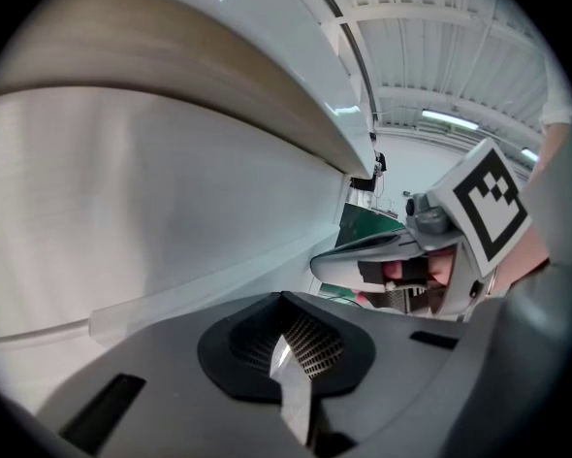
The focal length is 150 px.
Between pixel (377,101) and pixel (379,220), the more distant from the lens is pixel (377,101).
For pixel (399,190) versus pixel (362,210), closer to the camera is pixel (362,210).
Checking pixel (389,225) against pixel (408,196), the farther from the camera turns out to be pixel (408,196).
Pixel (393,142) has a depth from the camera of 273cm.
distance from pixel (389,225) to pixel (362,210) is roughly 10cm
